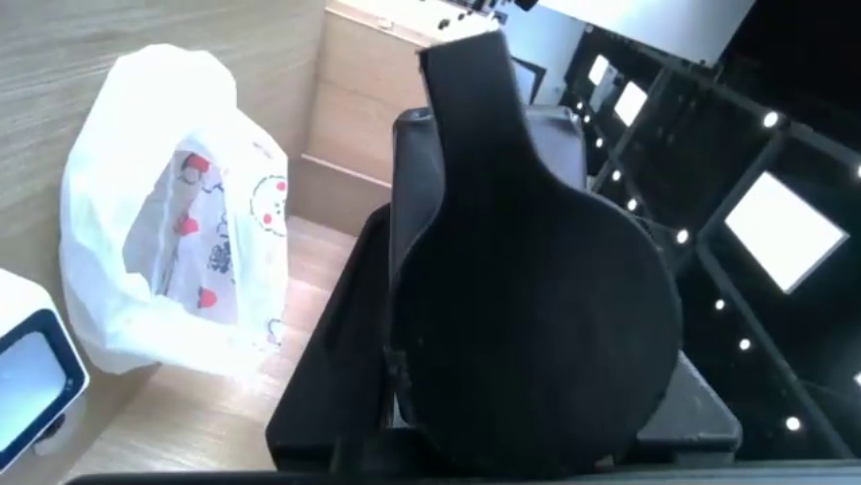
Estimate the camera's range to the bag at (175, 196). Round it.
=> Measured from the camera, the bag at (175, 196) is 50 cm away.
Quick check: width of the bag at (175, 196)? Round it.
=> The estimated width of the bag at (175, 196) is 20 cm.
